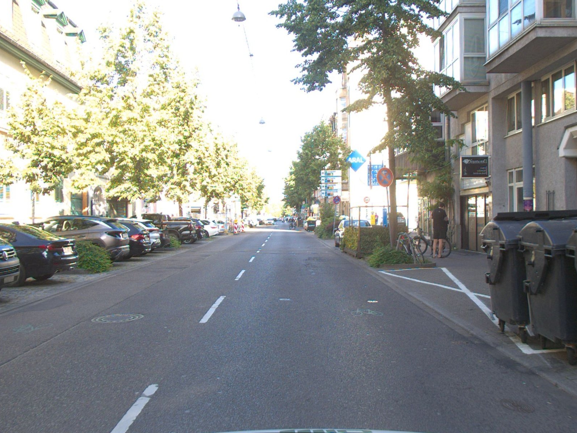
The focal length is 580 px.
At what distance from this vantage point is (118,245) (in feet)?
63.1

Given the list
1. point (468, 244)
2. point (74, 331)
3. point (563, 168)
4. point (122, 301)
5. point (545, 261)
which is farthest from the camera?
point (468, 244)

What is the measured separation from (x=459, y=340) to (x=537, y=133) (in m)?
12.9

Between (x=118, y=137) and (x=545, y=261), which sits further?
(x=118, y=137)

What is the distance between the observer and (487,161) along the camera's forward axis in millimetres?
20986

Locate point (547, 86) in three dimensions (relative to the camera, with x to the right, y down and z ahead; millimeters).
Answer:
(8129, -3901, 18165)

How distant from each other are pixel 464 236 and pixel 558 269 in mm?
19539

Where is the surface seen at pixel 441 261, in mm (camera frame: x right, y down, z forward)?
(5031, 1405, 19018)

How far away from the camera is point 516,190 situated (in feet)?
67.1

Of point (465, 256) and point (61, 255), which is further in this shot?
point (465, 256)

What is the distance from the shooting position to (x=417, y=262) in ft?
57.9

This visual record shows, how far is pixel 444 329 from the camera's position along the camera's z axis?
8.17 meters

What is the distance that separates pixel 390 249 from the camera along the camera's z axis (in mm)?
17933

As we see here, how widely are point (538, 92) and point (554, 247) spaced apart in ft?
45.7

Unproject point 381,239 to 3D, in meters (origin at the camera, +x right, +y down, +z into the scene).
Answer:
(3.13, 0.74, 19.48)

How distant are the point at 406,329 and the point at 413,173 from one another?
1871cm

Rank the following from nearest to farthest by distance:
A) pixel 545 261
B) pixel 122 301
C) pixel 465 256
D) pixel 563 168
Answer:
pixel 545 261, pixel 122 301, pixel 563 168, pixel 465 256

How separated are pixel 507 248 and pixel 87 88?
1072 inches

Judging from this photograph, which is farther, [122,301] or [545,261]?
[122,301]

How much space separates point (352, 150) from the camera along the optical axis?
5260 centimetres

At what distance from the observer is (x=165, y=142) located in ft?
90.5

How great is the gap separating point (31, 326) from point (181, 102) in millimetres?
21487

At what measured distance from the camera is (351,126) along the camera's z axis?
6401 cm
